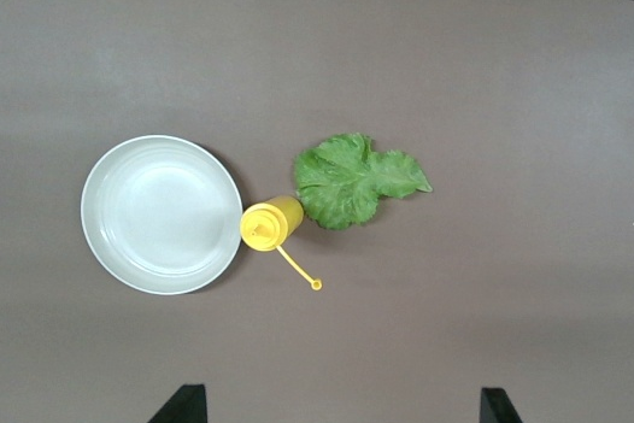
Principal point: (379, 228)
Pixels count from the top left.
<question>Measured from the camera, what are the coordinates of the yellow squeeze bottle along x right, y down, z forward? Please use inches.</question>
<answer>(-4.2, -0.2, 17.7)</answer>
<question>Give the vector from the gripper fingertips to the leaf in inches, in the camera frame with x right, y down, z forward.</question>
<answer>(-1.3, -4.8, 16.5)</answer>
